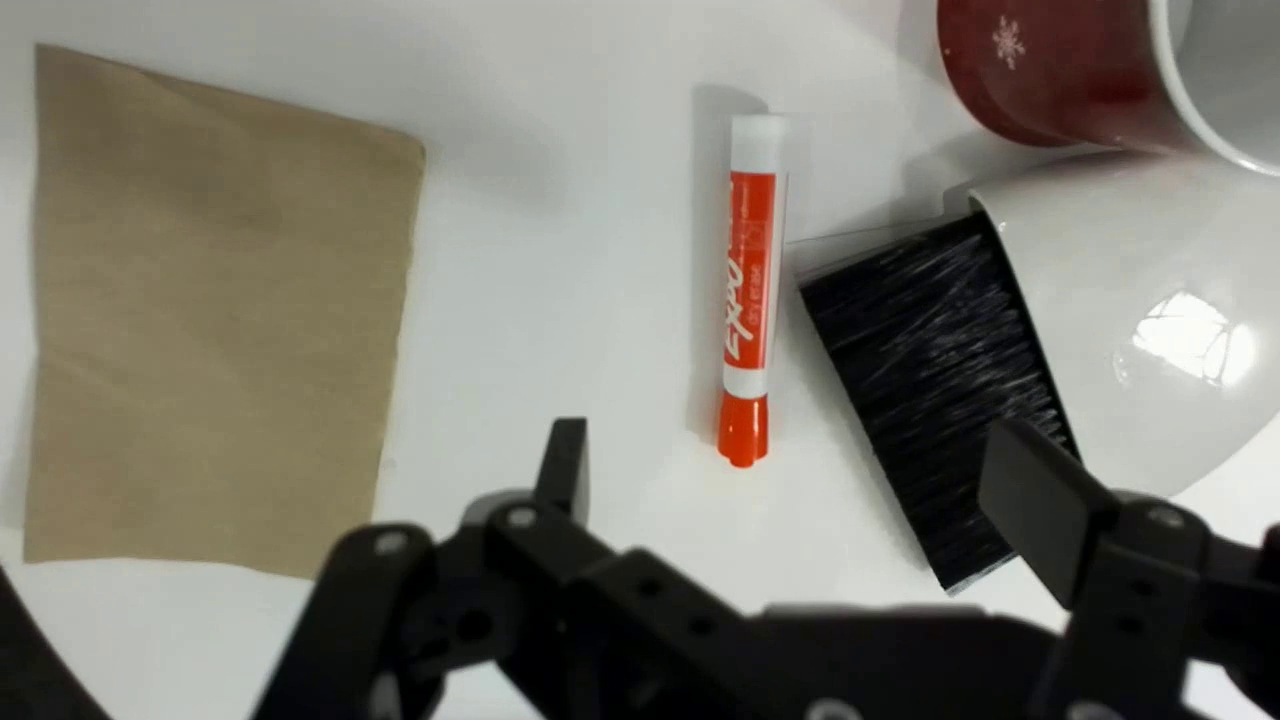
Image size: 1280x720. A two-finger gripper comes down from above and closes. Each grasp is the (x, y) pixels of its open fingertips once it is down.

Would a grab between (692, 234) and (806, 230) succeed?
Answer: Yes

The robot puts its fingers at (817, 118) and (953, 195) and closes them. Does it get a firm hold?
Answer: No

